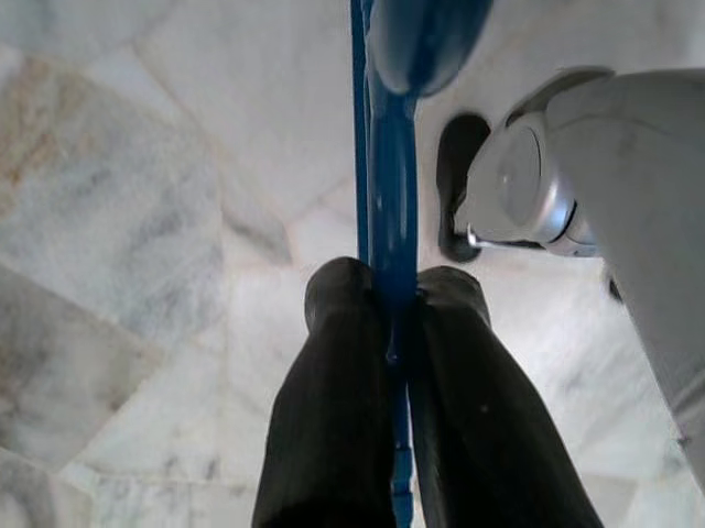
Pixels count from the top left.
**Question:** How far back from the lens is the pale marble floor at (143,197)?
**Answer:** 24.6 inches

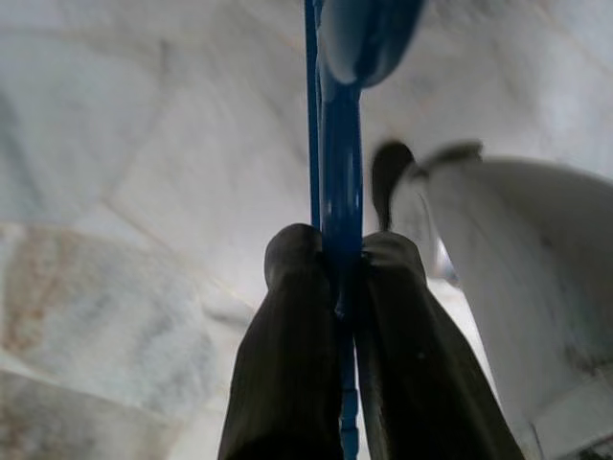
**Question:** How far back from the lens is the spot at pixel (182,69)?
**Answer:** 22.7 inches

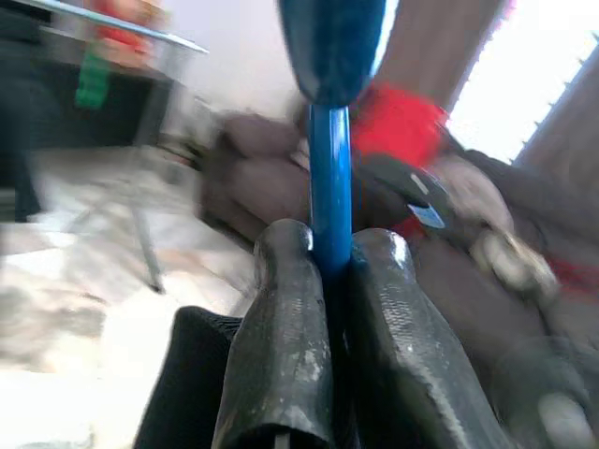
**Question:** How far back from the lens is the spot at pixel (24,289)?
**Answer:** 44.9 inches

